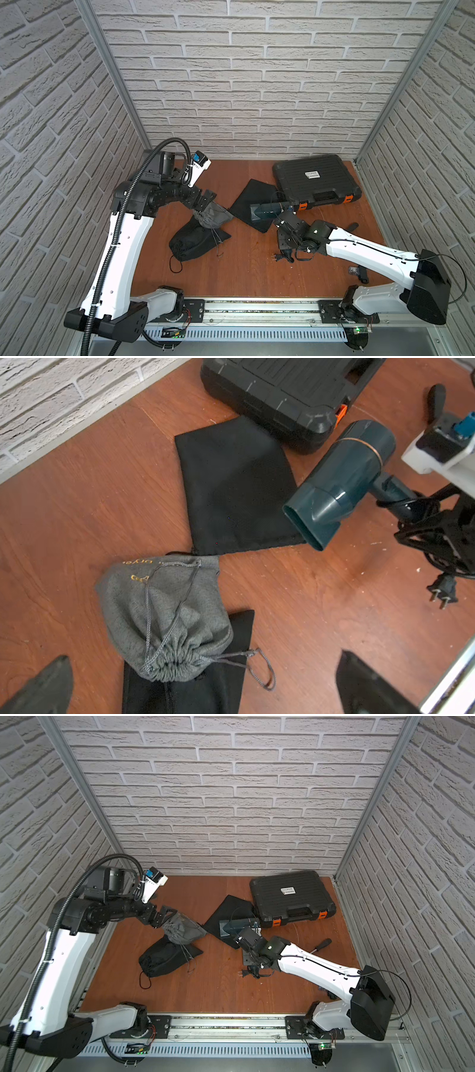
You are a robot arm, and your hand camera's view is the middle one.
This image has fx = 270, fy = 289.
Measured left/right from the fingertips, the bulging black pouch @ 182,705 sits 0.029 m to the left.
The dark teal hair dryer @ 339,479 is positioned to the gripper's right.
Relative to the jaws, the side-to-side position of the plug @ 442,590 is 0.288 m to the right.
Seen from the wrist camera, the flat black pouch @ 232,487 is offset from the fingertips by 0.047 m to the right.
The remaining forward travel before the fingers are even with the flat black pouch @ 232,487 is 0.397 m.
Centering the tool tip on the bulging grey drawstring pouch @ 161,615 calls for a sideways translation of 0.047 m to the left.
